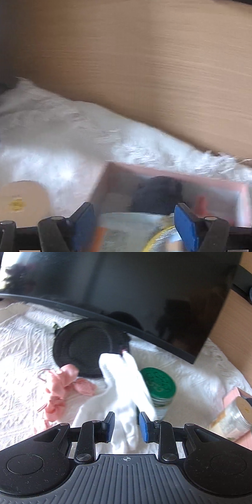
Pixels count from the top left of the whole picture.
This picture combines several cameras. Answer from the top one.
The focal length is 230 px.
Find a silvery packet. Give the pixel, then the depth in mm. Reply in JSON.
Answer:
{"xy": [121, 241], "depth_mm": 215}

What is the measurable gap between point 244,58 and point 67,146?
0.288 meters

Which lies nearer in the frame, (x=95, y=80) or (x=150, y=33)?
(x=150, y=33)

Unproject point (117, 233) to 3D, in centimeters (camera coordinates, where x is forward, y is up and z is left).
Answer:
(22.2, -11.1, 0.9)

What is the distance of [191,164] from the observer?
0.316 m

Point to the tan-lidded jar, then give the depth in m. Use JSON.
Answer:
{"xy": [18, 202], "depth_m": 0.200}

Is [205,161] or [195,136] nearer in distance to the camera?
[205,161]

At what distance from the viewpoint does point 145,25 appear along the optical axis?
0.991 feet

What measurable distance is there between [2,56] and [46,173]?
10.68 inches

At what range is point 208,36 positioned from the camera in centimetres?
27.7

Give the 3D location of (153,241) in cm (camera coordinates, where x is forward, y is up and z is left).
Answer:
(19.7, -10.8, -2.6)

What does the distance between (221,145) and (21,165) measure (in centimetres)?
32.6

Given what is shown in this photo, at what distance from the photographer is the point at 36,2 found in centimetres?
33.7

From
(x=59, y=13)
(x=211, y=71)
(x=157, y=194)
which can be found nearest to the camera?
(x=157, y=194)

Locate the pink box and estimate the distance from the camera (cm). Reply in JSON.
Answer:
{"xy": [244, 201], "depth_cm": 25.3}

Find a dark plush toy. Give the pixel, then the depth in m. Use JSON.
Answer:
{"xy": [158, 195], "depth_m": 0.252}

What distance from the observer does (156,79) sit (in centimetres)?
33.5

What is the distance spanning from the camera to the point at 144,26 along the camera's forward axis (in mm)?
303

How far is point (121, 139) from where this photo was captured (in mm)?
351

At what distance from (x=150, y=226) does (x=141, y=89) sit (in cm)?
20.5

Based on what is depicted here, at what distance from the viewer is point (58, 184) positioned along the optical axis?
1.073ft
